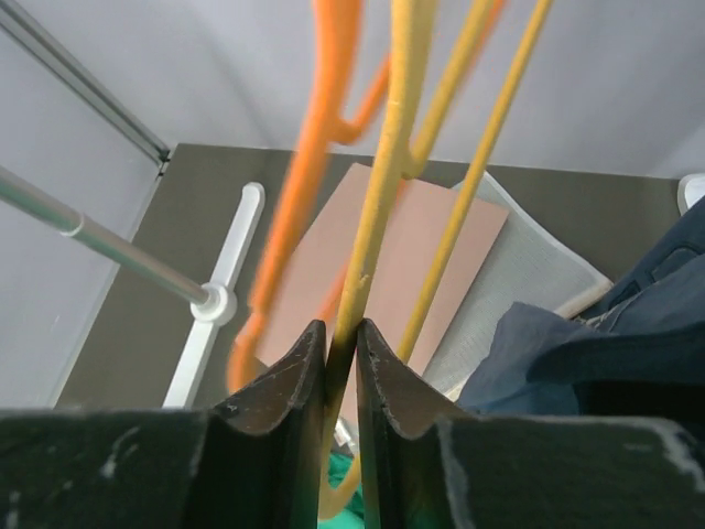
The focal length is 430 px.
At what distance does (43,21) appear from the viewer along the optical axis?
552 millimetres

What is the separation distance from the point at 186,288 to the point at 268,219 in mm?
172

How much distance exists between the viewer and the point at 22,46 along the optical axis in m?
0.56

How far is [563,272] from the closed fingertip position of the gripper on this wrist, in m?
0.39

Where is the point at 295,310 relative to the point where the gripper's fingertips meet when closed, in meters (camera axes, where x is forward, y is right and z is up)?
(0.410, -0.069, -0.034)

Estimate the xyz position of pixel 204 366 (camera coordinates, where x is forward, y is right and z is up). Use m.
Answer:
(0.570, -0.196, -0.130)

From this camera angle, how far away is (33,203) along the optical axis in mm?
331

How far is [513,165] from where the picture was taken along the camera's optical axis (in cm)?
56.5

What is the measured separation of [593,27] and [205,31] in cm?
40.0

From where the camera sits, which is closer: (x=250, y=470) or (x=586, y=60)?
(x=250, y=470)

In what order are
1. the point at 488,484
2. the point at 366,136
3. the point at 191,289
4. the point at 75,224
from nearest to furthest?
the point at 488,484, the point at 75,224, the point at 191,289, the point at 366,136

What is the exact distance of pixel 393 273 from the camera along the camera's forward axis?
1.745ft

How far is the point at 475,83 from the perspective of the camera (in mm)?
453

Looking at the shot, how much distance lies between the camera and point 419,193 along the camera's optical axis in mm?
568

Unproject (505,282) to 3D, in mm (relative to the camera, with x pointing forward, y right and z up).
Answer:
(496, 176, -17)

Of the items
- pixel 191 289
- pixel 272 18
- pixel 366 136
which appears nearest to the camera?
pixel 272 18

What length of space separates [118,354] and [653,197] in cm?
73.3

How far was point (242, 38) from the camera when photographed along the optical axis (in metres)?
0.48

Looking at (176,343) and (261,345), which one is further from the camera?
(176,343)

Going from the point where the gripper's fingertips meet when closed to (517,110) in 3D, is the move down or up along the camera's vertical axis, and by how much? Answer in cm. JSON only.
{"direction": "up", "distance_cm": 19.4}

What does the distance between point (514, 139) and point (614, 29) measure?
0.549 feet

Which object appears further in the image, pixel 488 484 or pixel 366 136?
pixel 366 136

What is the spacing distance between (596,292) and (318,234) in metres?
0.34

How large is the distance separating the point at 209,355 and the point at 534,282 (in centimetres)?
41.9

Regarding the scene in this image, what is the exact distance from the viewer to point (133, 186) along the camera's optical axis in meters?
0.76

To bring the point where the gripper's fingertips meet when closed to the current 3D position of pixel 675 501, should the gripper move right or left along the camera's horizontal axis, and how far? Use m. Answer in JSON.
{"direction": "right", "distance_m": 0.026}

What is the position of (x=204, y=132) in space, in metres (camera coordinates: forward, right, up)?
(0.706, -0.243, 0.222)
